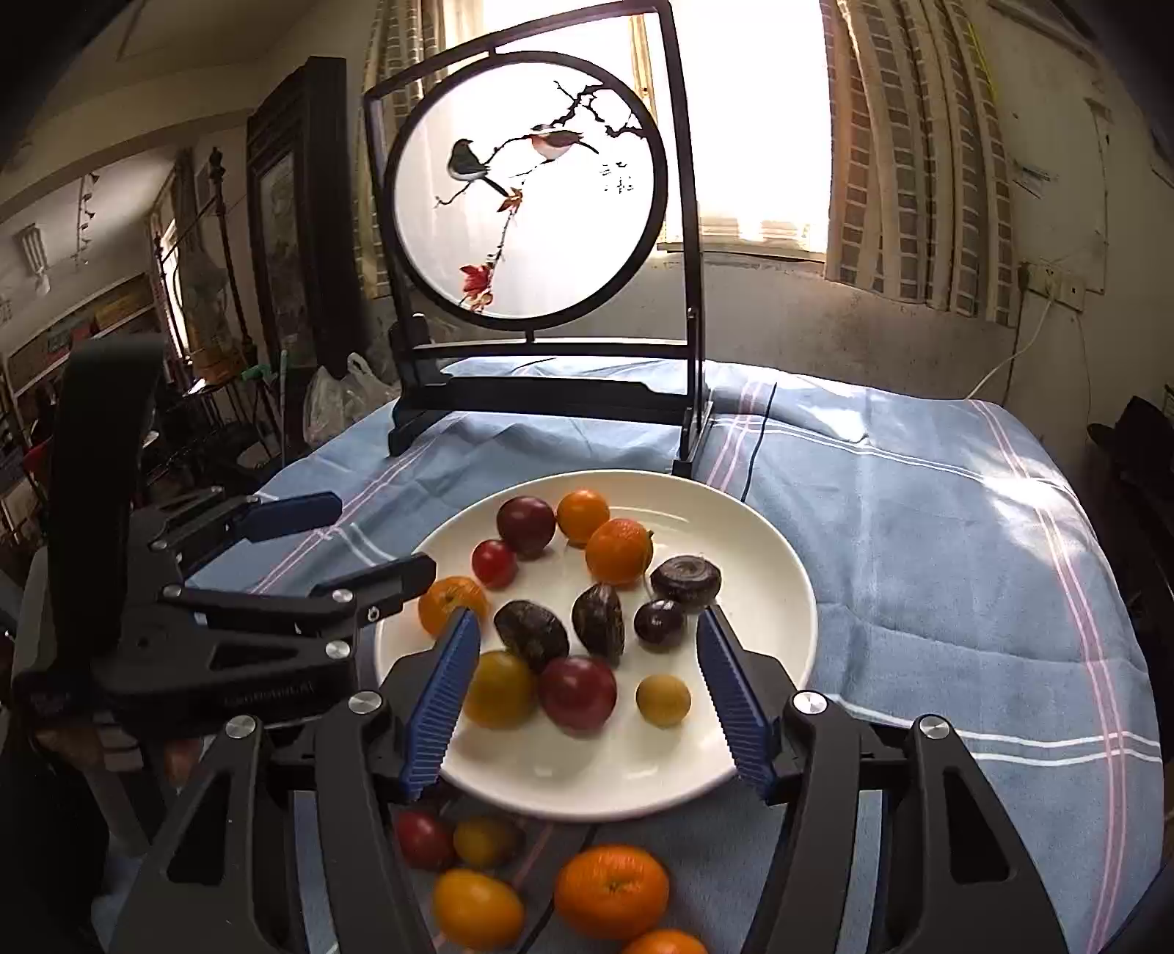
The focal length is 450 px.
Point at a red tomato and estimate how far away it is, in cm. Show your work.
Position in the image: (495, 564)
Edges: (494, 539), (494, 588)
Apparent size = 588 - 539 = 49 px
Actual size: about 3.2 cm
Depth = focal length * actual size / apparent size = 450 * 3.2 / 49 = 29.4 cm
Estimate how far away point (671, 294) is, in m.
1.015
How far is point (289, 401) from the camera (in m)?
1.495
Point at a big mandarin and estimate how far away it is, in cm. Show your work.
Position in the image: (617, 555)
Edges: (594, 577), (644, 527)
Apparent size = sqrt((644 - 594)^2 + (577 - 527)^2) = 71 px
Actual size: about 4.4 cm
Depth = focal length * actual size / apparent size = 450 * 4.4 / 71 = 27.9 cm
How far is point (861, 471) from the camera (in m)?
0.376
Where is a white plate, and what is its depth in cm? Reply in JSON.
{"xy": [633, 770], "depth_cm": 18.6}
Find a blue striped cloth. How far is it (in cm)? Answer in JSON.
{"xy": [963, 584], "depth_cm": 24.5}
